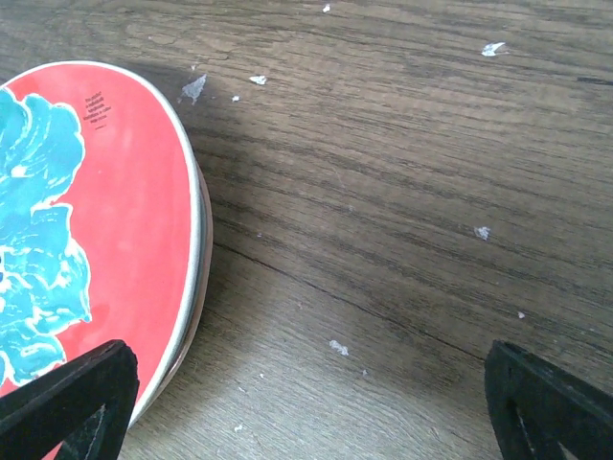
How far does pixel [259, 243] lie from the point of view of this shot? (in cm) 18.6 cm
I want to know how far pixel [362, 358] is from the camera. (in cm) 15.9 cm
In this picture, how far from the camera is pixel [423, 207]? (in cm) 16.4 cm
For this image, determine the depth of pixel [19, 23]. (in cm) 29.4 cm
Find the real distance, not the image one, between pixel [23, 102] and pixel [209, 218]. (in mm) 149 mm
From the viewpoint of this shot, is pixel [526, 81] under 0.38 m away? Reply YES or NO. YES
